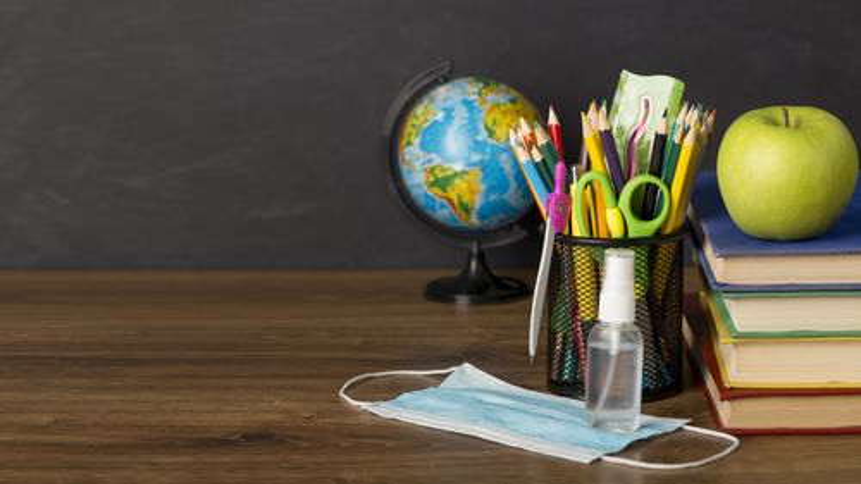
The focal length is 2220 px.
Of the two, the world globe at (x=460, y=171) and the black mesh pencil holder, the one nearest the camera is the black mesh pencil holder.
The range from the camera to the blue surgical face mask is 4 feet.
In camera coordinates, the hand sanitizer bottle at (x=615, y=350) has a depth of 4 feet.
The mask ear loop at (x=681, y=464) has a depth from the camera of 4 feet.
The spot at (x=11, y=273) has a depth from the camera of 6 feet.
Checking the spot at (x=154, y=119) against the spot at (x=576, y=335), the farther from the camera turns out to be the spot at (x=154, y=119).
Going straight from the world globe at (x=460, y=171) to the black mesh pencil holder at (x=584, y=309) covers 1 foot.
